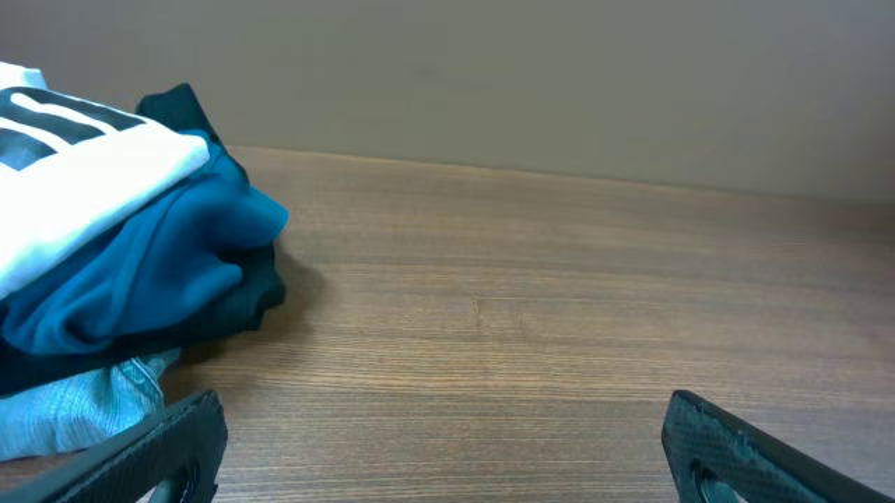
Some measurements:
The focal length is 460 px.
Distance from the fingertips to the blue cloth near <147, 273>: two hundred ten millimetres.
